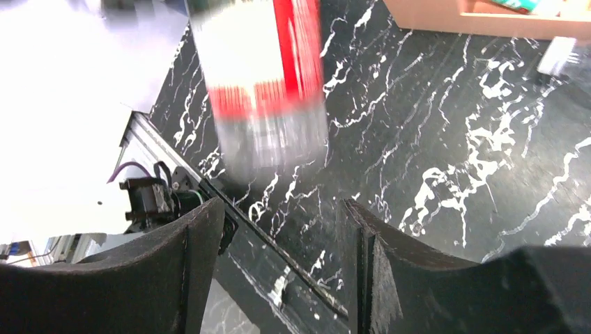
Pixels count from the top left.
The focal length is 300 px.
| gripper approach distance the bottle seen at [565, 62] (cm) | 15.0 |
| required lateral move for the bottle seen at [565, 62] | right |
